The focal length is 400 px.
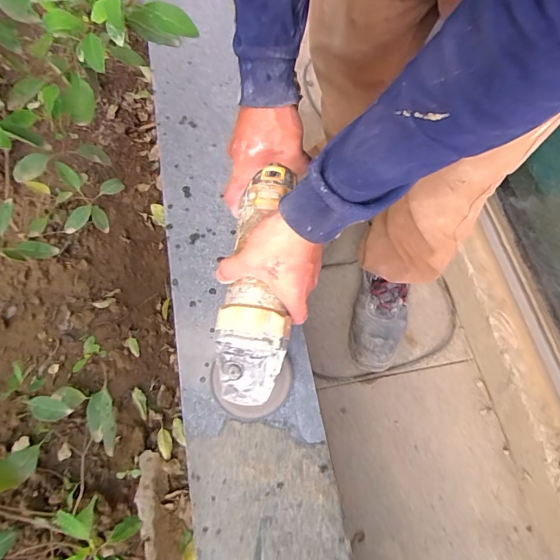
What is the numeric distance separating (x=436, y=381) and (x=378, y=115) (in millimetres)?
680

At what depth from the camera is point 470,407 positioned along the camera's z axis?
0.81m

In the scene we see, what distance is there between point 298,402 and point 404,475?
17.57 inches

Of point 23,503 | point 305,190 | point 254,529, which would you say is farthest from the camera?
point 23,503

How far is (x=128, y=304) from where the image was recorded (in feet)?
1.97

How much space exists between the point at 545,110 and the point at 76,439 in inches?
23.24

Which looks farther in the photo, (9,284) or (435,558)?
(435,558)

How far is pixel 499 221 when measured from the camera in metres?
0.78

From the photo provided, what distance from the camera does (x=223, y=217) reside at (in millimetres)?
540

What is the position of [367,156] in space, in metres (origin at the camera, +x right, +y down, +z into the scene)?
(0.068, -0.096, 0.311)

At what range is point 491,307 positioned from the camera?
792 mm

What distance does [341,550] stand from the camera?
1.281ft

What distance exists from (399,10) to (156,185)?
0.45m

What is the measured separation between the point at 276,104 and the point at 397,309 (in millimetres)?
570

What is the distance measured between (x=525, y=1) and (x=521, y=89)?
5.4 centimetres

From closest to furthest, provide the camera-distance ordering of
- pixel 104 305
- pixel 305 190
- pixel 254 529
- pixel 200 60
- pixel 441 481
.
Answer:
pixel 305 190, pixel 254 529, pixel 104 305, pixel 200 60, pixel 441 481

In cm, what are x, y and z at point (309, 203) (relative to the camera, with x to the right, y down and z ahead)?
(2.5, -6.5, 34.2)

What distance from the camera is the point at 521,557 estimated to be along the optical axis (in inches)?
27.70

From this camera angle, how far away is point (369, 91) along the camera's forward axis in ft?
2.11

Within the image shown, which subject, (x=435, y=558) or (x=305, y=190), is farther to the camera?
(x=435, y=558)

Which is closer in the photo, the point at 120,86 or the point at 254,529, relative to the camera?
the point at 254,529

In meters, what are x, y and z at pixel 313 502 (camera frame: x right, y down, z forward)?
(0.034, 0.228, 0.408)

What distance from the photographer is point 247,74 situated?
37.3 cm
